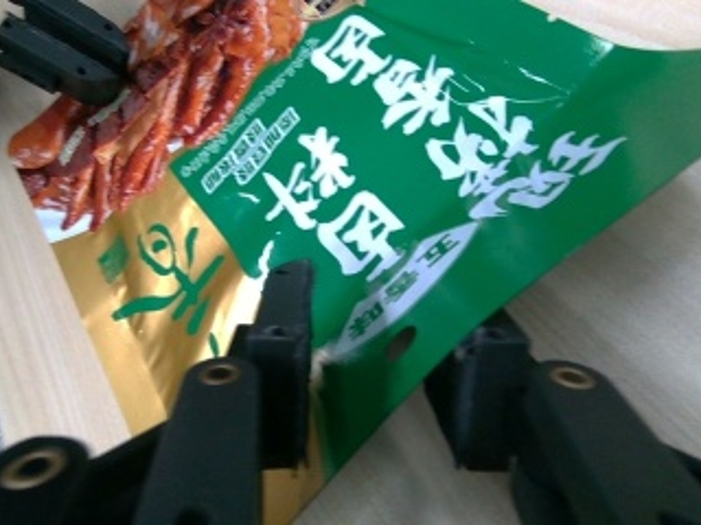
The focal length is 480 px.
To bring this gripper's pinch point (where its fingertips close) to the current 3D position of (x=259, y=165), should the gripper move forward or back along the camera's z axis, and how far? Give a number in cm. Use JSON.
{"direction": "forward", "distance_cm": 3.2}

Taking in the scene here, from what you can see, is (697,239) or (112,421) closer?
(697,239)

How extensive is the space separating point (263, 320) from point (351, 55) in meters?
0.100

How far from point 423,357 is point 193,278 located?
9.0 cm

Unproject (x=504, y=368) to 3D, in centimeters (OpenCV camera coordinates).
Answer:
(2.3, 1.6, 7.2)

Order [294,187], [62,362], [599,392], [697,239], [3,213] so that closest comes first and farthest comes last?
[599,392]
[697,239]
[294,187]
[62,362]
[3,213]

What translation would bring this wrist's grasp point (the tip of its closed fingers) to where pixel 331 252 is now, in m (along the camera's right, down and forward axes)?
(-0.006, -0.009, 0.010)

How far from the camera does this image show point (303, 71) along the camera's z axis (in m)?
0.150

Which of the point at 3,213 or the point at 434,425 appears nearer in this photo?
the point at 434,425

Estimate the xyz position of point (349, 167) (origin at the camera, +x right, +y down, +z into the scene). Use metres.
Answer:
(-0.001, -0.026, 0.132)

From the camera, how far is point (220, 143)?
15.5cm

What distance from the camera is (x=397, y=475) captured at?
0.112m

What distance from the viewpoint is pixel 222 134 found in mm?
156

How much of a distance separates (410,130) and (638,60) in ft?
0.175

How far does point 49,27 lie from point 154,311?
0.123m

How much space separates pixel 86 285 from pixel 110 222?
25 mm

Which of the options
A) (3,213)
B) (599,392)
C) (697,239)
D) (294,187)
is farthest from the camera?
(3,213)

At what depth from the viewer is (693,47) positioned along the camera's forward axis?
0.121 metres

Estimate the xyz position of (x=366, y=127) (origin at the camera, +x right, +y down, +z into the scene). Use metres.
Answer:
(0.004, -0.038, 0.134)

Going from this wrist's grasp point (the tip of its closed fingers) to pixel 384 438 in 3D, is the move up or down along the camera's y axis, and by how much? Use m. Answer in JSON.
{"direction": "down", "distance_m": 0.036}

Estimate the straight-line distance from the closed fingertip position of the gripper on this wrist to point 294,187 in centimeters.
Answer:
4.1

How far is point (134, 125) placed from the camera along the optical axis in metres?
0.174

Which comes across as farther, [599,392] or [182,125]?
[182,125]

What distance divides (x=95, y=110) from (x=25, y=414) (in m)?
0.121

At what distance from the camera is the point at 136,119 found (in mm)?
174

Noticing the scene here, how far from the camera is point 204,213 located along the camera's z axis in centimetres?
15.0

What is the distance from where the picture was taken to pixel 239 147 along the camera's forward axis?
0.494ft
